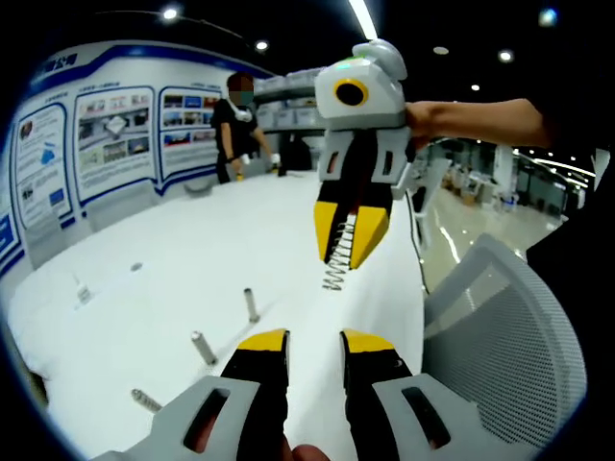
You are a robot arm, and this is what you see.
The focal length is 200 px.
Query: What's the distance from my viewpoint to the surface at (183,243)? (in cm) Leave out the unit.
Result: 48.3
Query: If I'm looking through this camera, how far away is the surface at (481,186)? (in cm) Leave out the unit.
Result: 382.9
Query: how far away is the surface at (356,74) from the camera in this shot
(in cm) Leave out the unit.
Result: 11.4
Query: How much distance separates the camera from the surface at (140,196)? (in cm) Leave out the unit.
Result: 76.8
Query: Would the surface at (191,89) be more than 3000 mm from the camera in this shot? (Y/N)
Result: N.
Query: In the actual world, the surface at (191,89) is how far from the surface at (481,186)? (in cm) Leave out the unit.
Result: 628.8
